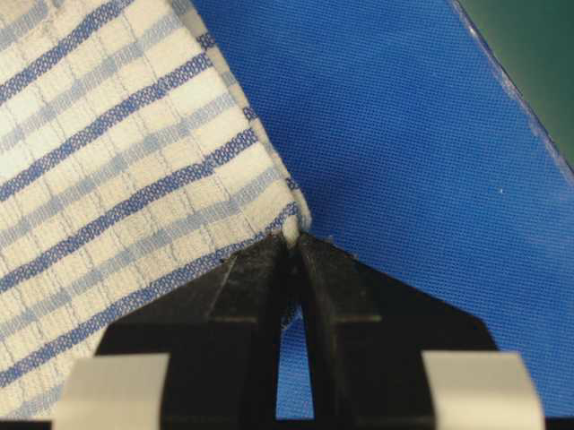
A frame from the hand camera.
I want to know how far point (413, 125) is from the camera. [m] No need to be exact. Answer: ~0.23 m.
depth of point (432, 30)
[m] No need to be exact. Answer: ~0.24 m.
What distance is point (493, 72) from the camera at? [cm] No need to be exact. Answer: ~24 cm.
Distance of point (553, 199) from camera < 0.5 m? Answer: Yes.
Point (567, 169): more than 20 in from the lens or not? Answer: No.
